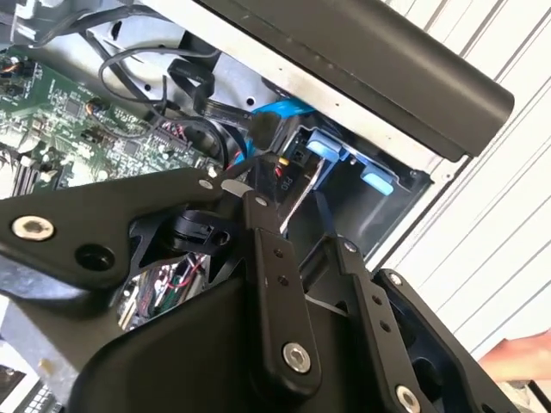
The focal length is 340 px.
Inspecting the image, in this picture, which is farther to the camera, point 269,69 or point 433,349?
point 269,69

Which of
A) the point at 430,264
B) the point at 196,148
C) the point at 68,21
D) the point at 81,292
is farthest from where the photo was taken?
the point at 430,264

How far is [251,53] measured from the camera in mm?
142

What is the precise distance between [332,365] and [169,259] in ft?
0.17

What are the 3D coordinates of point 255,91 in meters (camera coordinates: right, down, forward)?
(-0.012, -0.072, 0.216)

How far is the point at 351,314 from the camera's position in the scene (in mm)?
91

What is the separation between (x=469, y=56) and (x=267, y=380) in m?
0.31

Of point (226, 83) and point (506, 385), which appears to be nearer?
point (226, 83)

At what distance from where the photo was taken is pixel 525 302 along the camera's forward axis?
37.4cm

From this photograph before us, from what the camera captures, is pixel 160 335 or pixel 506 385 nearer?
pixel 160 335

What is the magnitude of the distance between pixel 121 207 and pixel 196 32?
0.09 metres

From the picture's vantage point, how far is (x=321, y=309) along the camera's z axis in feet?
0.30

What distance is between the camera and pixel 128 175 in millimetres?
330

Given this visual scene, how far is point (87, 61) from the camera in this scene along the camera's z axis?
11.95 inches

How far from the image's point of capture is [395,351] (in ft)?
0.26

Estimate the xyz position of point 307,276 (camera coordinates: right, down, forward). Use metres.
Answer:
(0.012, 0.025, 0.120)

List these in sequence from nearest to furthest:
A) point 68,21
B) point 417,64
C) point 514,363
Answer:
point 417,64 < point 68,21 < point 514,363

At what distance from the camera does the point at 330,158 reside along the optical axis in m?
0.17

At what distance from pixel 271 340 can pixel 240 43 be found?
0.12 meters

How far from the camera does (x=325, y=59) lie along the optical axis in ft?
0.46

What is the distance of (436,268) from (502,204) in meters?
0.09

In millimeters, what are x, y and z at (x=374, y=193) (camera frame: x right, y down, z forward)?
(65, -8, 221)

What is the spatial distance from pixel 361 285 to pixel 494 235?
31.2cm
